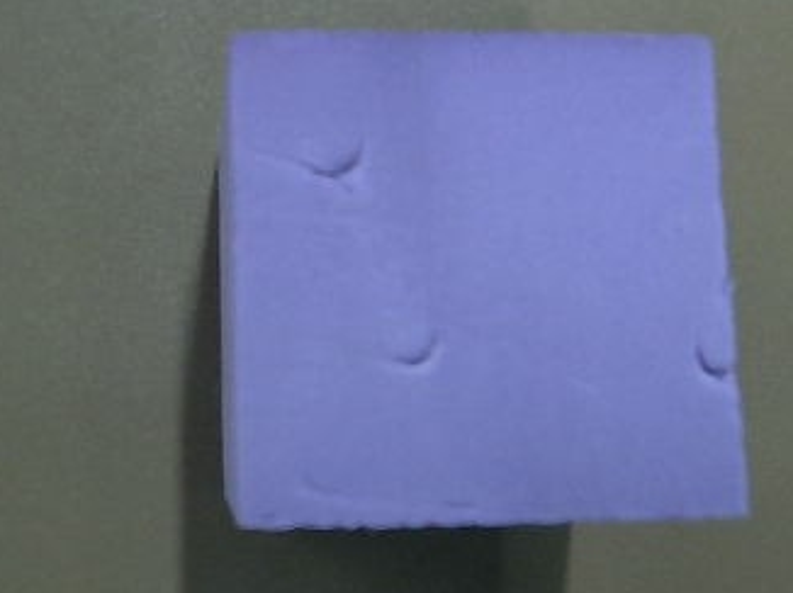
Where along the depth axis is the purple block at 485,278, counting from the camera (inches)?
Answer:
approx. 5 inches
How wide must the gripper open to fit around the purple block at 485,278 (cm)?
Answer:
approx. 6 centimeters
